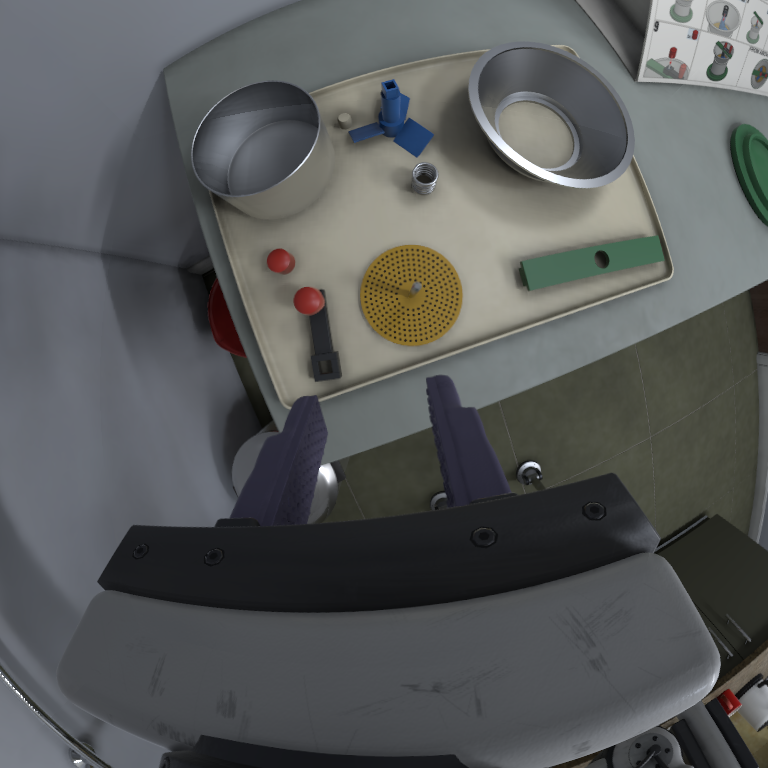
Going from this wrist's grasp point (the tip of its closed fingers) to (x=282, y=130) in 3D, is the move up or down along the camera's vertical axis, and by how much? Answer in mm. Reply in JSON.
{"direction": "up", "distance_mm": 263}

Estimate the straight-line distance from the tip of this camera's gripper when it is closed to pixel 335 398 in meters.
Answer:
0.195

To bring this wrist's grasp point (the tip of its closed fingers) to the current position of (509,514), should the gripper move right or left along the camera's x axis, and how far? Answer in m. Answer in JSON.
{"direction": "right", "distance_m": 0.026}

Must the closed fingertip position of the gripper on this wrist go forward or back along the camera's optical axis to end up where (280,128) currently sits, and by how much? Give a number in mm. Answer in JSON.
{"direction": "forward", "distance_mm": 137}

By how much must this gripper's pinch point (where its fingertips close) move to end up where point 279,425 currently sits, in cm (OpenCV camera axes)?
(-10.1, 3.2, 19.7)

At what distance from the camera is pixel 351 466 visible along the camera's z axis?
126.0cm

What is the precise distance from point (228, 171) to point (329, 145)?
115 millimetres

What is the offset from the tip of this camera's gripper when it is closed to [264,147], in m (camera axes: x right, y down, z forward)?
(-0.115, -0.246, 0.142)

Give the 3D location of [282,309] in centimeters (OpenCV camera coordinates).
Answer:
(-9.5, -7.0, 32.5)

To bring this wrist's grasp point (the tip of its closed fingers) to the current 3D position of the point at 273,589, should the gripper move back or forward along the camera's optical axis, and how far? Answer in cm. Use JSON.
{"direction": "back", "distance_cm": 10.1}

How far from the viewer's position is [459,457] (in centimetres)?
9.5

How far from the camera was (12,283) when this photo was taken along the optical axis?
0.377 meters

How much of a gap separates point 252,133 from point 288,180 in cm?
13.0

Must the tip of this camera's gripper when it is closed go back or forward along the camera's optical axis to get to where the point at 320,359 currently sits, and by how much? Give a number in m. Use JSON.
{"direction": "forward", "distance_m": 0.168}

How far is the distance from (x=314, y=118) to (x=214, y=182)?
10.9cm

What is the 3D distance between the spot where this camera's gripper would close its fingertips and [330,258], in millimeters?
210

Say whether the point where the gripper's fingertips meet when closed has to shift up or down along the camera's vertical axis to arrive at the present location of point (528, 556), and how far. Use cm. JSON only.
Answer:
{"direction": "down", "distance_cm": 1.8}

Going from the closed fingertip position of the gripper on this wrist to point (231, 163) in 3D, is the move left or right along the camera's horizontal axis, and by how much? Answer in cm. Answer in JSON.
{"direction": "left", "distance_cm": 15.1}

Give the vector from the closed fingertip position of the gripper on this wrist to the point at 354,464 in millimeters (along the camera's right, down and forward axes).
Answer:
(-101, 276, 1105)

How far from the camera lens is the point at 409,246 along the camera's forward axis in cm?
30.8
